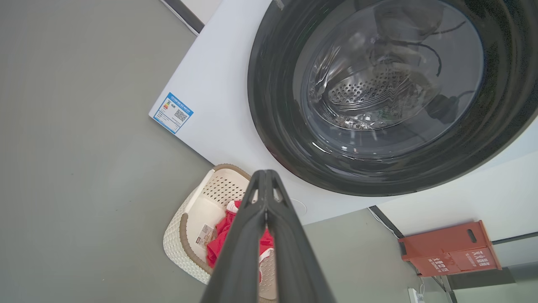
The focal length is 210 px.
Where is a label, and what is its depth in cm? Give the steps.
Location: (172, 115)
Edges: (161, 104), (183, 123)
Size in the image = √((183 - 161)² + (123 - 104)²) = 29 px
Actual size ≈ 7.2 cm
Distance = focal length × actual size / size in the image = 210 × 7.2 / 29 = 52.1 cm
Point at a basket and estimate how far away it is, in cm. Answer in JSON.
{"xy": [221, 188], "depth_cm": 58.0}
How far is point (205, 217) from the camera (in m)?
0.568
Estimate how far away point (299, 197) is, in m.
0.655
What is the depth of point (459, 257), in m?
1.521
